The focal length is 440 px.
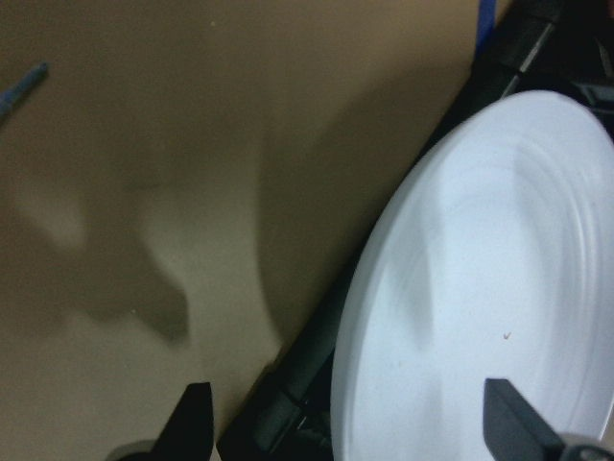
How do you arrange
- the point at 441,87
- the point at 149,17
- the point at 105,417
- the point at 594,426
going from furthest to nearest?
the point at 594,426
the point at 441,87
the point at 105,417
the point at 149,17

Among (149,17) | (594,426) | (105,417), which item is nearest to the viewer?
(149,17)

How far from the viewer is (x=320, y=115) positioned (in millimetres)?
163

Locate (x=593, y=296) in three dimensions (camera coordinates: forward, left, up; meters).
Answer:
(0.233, -0.149, -0.034)

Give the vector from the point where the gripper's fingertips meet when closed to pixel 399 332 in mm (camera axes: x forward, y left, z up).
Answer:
(5, -21, 20)

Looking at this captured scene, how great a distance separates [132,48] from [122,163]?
0.034m

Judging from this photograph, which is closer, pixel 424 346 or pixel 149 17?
pixel 149 17

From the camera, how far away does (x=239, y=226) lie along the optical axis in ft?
0.534

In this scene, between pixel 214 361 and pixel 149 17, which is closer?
pixel 149 17

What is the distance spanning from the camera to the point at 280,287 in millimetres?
180

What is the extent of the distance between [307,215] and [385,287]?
46mm

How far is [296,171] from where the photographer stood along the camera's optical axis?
0.166m

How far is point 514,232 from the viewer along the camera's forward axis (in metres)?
0.202

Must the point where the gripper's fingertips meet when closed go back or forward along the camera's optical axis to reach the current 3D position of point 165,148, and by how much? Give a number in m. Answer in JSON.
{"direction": "back", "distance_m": 0.018}

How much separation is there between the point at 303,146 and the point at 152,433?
0.413ft

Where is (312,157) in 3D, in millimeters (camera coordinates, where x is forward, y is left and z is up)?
(167, -1, 28)

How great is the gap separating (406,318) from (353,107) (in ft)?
0.269

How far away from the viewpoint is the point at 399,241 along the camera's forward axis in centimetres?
13.7

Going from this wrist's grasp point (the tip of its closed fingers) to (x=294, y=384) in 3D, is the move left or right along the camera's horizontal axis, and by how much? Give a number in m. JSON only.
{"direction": "left", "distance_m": 0.019}

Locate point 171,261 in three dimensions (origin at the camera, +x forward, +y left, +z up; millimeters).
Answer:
(155, 48, -10)

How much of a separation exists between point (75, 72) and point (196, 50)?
0.035 m

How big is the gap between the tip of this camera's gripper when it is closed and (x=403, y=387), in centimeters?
2.8

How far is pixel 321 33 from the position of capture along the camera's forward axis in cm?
15.3

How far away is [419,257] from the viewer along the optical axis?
164mm

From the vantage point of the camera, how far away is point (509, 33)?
180 millimetres

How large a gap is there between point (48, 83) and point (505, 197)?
172mm
